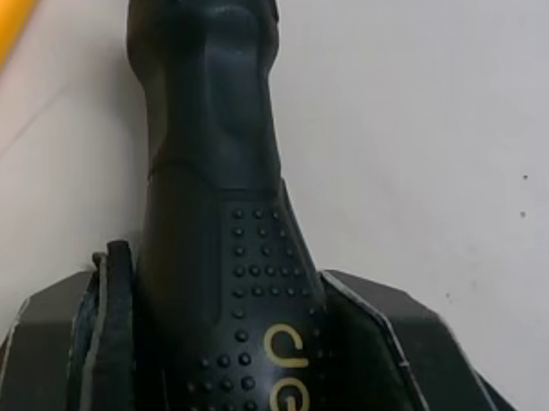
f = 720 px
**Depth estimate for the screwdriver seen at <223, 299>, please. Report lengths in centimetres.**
around 7.9 centimetres

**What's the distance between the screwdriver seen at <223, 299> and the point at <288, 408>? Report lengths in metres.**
around 0.014 metres

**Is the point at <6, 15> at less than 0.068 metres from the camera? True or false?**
false

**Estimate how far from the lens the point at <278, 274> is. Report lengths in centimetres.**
around 8.3 centimetres

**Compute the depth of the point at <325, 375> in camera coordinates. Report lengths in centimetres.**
around 7.8 centimetres

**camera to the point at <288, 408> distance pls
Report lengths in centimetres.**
around 7.5 centimetres

